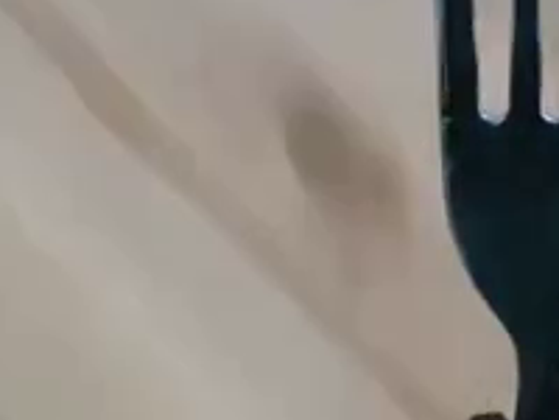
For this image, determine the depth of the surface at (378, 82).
20.2 cm.
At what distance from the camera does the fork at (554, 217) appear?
9.7 cm.
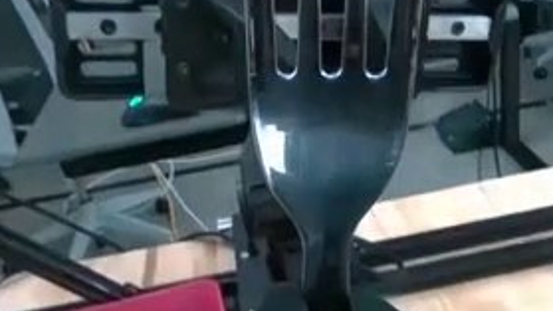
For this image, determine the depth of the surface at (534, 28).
349.5 cm.
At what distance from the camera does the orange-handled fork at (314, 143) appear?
10.2 cm.
